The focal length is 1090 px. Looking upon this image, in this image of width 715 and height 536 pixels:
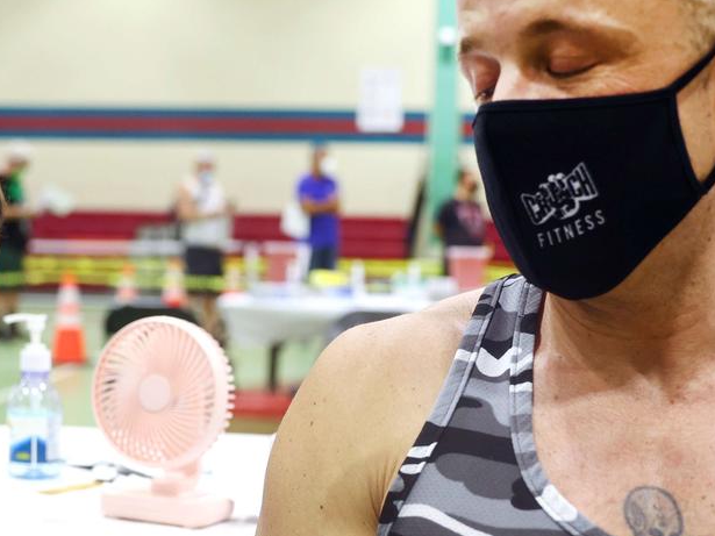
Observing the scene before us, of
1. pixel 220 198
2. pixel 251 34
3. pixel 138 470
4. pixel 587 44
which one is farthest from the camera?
pixel 251 34

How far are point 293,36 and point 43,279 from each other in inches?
174

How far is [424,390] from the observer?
3.75 ft

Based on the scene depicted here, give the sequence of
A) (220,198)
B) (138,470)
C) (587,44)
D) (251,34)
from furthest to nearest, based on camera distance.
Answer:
(251,34)
(220,198)
(138,470)
(587,44)

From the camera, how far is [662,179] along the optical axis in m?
1.09

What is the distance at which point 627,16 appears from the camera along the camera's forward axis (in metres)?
1.03

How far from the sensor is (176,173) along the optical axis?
14119 mm

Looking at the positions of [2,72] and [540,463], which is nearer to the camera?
[540,463]

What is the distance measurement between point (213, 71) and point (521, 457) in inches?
528

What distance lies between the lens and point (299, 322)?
271 inches

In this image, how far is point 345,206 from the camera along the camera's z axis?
46.5 feet

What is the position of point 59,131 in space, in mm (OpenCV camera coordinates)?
(-3889, -1778, 14112)

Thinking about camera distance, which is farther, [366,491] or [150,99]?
[150,99]

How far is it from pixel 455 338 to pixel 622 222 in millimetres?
221

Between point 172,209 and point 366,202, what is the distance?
250 cm

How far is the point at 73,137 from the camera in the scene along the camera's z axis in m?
14.2

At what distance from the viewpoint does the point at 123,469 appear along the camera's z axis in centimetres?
260

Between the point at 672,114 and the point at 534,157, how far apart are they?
0.13m

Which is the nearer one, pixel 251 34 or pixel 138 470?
pixel 138 470

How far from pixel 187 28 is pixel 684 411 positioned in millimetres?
13525

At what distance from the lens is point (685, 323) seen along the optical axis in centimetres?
118

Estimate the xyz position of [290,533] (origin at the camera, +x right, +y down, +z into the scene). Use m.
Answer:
(-0.07, 0.27, 1.11)

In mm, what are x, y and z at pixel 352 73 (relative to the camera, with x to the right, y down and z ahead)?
(-67, -2468, 13973)
